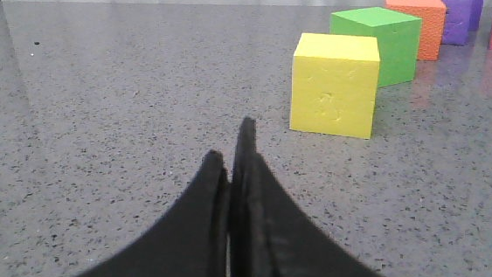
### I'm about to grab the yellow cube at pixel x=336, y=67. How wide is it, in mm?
About 59 mm across.

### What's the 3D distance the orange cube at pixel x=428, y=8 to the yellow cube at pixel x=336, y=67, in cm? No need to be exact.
Just about 21 cm.

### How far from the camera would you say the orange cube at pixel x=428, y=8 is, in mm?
455 mm from the camera.

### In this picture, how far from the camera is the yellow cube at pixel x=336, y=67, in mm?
It's about 304 mm away.

